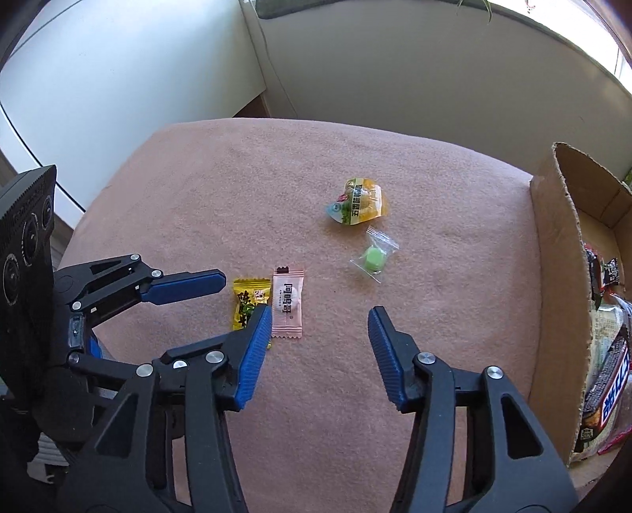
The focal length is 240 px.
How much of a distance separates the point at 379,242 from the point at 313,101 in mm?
632

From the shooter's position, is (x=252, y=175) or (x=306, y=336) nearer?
(x=306, y=336)

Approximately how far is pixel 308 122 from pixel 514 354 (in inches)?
11.99

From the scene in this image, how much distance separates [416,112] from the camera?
0.520m

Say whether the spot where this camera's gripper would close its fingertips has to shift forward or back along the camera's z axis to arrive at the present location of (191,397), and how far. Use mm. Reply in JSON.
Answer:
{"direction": "back", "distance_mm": 76}

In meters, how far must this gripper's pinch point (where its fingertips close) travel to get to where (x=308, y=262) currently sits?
0.052

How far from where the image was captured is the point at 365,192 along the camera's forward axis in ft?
0.573

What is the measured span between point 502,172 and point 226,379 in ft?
0.887

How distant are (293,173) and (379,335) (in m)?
0.172

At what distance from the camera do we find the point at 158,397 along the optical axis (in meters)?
0.055

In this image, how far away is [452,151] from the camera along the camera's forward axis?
20.5 cm

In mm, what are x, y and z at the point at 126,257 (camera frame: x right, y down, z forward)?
(-138, 7, 136)

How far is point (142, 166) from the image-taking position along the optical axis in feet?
0.986

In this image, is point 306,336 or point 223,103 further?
point 223,103

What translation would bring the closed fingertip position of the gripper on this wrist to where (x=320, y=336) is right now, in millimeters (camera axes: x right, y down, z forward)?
(1, 18, 16)

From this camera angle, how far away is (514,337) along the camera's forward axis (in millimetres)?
116

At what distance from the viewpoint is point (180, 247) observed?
19.9cm

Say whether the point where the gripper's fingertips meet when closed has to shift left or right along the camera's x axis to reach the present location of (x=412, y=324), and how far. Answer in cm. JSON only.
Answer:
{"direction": "right", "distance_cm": 5.8}

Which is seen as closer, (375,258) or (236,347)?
(236,347)

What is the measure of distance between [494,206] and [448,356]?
133 mm

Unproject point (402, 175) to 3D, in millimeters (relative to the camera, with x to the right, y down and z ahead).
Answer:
(75, -65, 200)

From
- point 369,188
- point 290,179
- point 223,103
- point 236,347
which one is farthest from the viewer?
point 223,103

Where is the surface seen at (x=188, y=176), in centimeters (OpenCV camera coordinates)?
(-15.3, -8.5, 25.1)

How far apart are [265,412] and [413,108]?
0.667 meters

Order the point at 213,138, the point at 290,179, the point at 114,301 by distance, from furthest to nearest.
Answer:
the point at 213,138 > the point at 290,179 > the point at 114,301

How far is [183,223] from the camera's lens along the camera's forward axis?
0.213 meters

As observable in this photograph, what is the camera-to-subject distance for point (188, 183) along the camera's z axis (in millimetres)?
245
